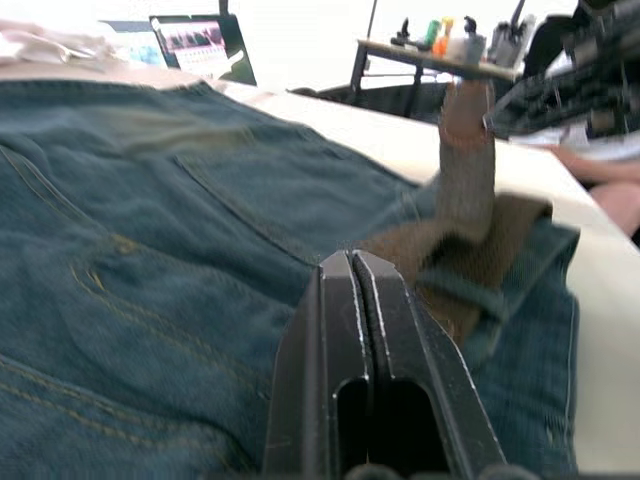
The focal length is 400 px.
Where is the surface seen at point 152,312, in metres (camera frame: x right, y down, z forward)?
(-0.067, 0.028, 0.156)

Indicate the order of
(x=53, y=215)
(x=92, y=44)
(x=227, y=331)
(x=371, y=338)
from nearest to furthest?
(x=371, y=338)
(x=227, y=331)
(x=53, y=215)
(x=92, y=44)

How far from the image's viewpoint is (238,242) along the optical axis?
21.0 centimetres

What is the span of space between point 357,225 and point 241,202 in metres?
0.077

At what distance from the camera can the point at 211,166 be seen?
0.295 meters

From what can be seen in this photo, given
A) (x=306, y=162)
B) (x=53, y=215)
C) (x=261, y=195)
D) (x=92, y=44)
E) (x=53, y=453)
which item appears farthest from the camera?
(x=92, y=44)

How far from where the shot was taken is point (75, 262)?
17.4 cm

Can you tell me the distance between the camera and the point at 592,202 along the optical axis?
0.414 metres

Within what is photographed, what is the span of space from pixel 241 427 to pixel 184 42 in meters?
0.971

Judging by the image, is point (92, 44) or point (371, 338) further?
point (92, 44)

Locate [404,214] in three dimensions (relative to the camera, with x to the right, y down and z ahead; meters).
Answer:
(0.056, -0.018, 0.263)

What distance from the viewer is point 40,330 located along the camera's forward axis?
0.143 meters

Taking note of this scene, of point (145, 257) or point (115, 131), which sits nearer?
point (145, 257)

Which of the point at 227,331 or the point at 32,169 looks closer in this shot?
the point at 227,331

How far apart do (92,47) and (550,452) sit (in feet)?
2.280

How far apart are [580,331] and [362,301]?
0.187m

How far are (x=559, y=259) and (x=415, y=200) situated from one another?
9.7 cm

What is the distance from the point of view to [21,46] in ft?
1.582

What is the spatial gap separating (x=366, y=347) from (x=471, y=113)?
18.9cm

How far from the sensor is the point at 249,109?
46.4 centimetres

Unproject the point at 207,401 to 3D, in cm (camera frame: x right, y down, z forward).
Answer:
(-3.6, 5.2, 12.7)

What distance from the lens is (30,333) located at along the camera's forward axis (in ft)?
0.464

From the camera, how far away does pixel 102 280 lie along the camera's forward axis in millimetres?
167
